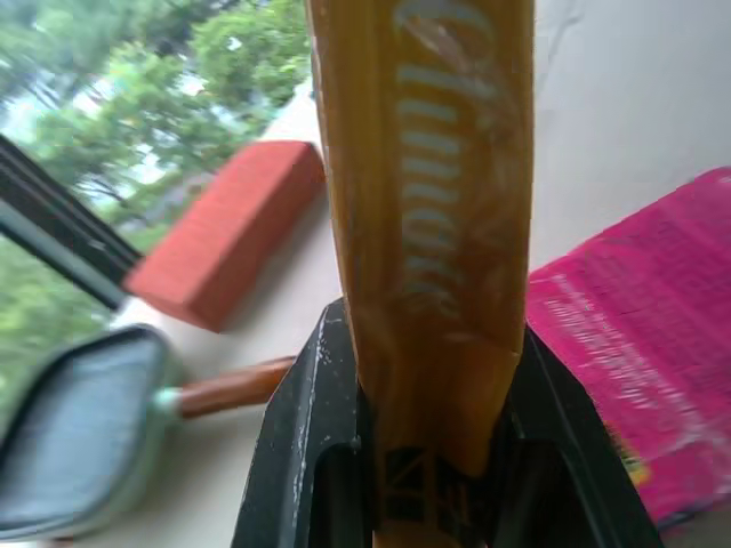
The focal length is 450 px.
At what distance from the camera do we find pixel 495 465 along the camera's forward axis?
60 mm

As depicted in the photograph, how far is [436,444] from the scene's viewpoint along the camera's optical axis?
0.061 meters

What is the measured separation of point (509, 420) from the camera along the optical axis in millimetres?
58

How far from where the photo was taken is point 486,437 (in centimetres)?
6.1

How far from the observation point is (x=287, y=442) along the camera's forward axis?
0.191ft

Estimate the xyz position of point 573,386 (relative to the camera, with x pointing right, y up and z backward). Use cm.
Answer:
(3.0, -1.6, -6.4)

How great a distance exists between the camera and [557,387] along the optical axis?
0.207 ft

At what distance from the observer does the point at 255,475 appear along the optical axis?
0.057m

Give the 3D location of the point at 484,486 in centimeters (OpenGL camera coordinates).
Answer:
(1.6, -2.9, -6.1)

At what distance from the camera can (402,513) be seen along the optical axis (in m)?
0.062

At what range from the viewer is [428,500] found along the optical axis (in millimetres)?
61

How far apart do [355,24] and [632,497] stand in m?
0.069

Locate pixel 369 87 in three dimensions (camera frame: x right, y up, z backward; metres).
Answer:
(0.001, 0.025, -0.060)
